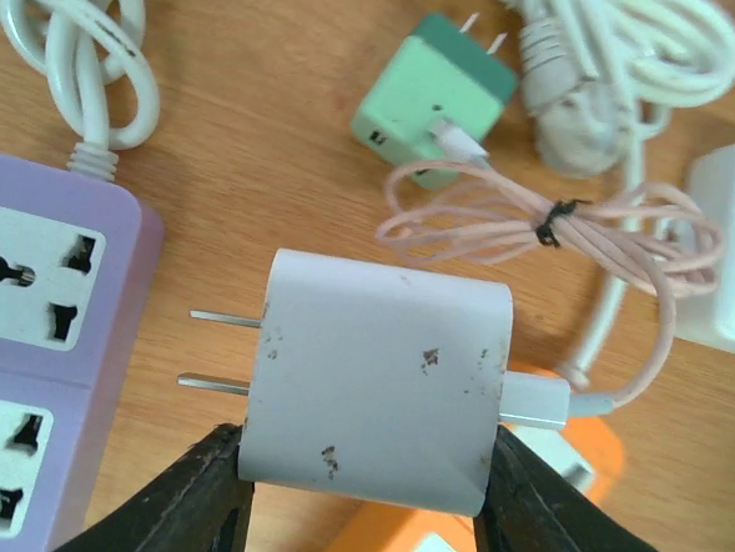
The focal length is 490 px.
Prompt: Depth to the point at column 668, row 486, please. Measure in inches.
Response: 7.9 in from the camera.

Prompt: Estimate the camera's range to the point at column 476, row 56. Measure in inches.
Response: Around 6.5 in.

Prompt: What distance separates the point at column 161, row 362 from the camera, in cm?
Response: I'd estimate 16.3 cm.

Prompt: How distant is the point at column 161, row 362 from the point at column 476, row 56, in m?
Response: The distance is about 0.148 m.

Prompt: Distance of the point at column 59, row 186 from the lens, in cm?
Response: Maybe 13.1 cm.

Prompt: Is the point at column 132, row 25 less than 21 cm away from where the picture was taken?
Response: yes

